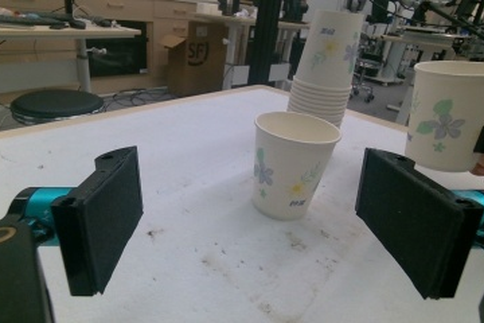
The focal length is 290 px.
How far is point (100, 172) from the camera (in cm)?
8.3
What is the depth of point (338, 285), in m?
0.204
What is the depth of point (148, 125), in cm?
42.3
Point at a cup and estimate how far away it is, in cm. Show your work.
Pixel: (305, 131)
Edges: (293, 219), (299, 113)
Apparent span = √((299 − 293)² + (219 − 113)²) = 106 px
Actual span ≈ 10.0 cm
Depth = focal length × actual span ÷ apparent span = 290 × 10.0 ÷ 106 = 27.4 cm
